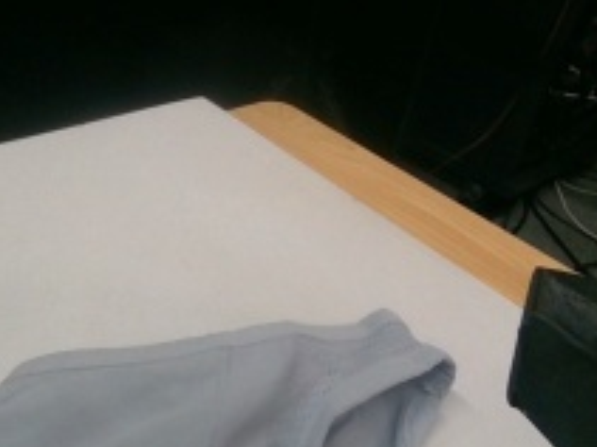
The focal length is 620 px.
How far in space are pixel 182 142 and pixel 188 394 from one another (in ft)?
0.997

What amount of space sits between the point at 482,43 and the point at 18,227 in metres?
1.220

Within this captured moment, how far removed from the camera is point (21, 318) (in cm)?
31.4

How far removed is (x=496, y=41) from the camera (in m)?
1.380

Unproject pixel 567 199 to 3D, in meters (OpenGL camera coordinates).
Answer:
(0.733, 0.062, -1.884)

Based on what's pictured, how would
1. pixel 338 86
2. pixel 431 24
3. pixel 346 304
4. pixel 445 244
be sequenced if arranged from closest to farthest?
pixel 346 304
pixel 445 244
pixel 431 24
pixel 338 86

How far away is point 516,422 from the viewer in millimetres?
320

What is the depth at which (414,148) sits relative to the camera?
1.591m

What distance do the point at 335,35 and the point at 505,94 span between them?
0.394m

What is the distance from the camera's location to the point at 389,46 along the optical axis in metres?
1.468

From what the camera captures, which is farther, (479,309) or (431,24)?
(431,24)

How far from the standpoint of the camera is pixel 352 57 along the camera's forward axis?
4.970ft

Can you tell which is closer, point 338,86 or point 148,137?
point 148,137

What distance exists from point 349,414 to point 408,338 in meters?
0.054

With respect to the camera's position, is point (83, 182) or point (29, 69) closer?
point (83, 182)

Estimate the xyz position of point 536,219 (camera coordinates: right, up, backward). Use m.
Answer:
(0.615, 0.007, -1.772)

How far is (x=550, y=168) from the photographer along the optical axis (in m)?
1.838

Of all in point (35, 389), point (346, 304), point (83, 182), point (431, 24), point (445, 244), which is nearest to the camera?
point (35, 389)

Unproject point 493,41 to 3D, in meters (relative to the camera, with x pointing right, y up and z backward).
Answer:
(0.389, 0.372, -1.382)

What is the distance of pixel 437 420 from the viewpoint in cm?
31.1

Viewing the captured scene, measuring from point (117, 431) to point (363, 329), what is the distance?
0.138m

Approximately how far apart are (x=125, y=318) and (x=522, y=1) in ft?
3.985

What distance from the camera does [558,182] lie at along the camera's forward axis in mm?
1958
